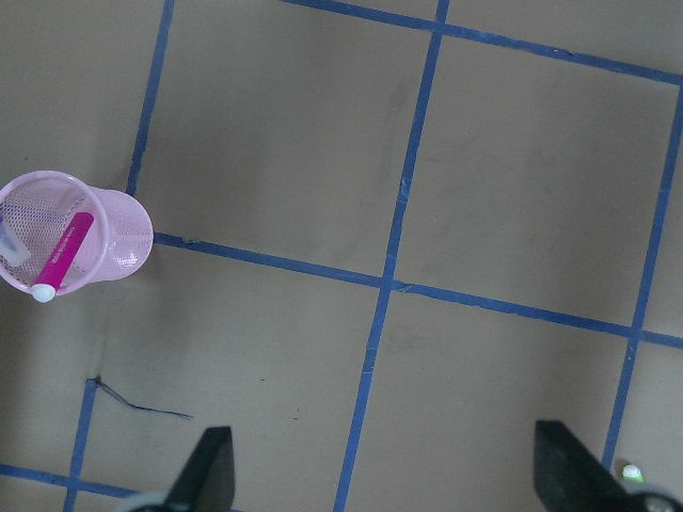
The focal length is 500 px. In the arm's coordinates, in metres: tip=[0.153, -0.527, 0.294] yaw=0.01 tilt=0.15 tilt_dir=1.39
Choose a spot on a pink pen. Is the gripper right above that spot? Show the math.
Pink pen: at (50, 277)
Going straight down, the gripper lands at: (351, 333)
Error right in the picture ≈ -0.212 m
Error up in the picture ≈ 0.055 m
Picture right, in the arm's axes = (cos(yaw), sin(yaw)) = (cos(0.01), sin(0.01)) = (1.000, 0.010)
Picture up, in the arm's axes = (-sin(yaw), cos(yaw)) = (-0.010, 1.000)
Move = error right × picture right + error up × picture up = -0.212 × (1.000, 0.010) + 0.055 × (-0.010, 1.000) = (-0.213, 0.053) m
New position = tip + move = (0.153, -0.527) + (-0.213, 0.053) = (-0.060, -0.474) m
Distance to move = √((-0.213)² + 0.053²) = 0.219 m
Lined up (within 0.02 m)? 0.219 ≥ 0.02, so no
